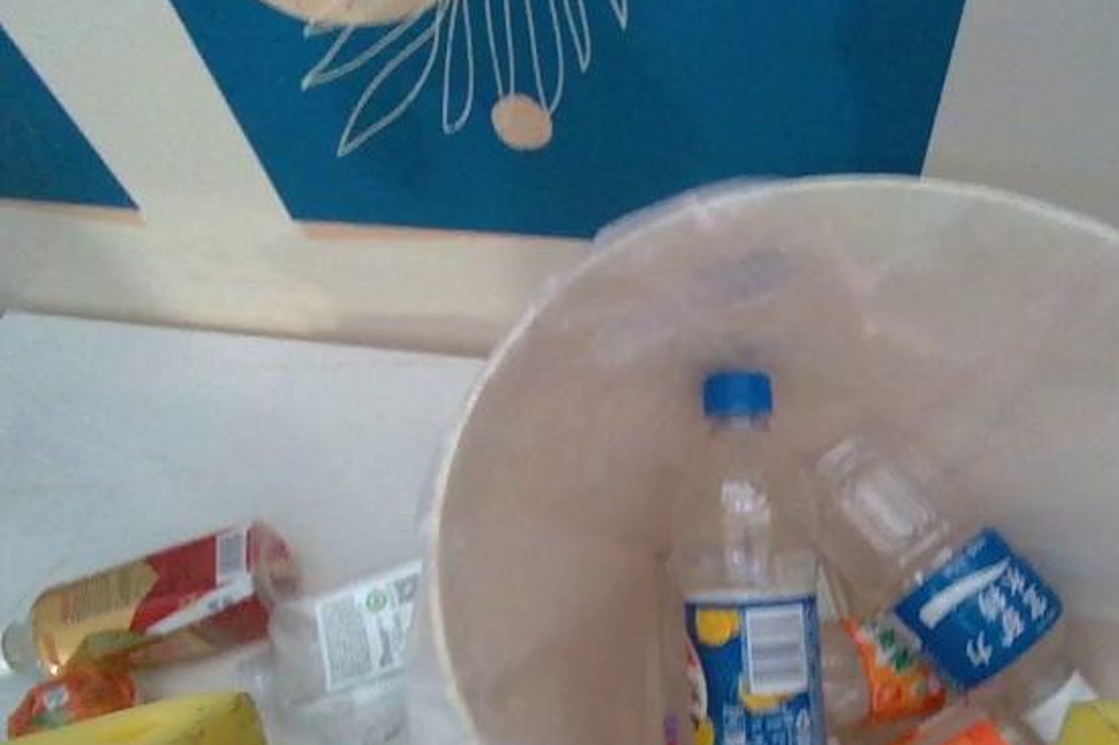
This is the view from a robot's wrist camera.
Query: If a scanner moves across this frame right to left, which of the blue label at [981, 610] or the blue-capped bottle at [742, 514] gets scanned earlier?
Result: the blue label
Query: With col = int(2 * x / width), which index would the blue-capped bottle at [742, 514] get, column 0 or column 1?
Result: column 1
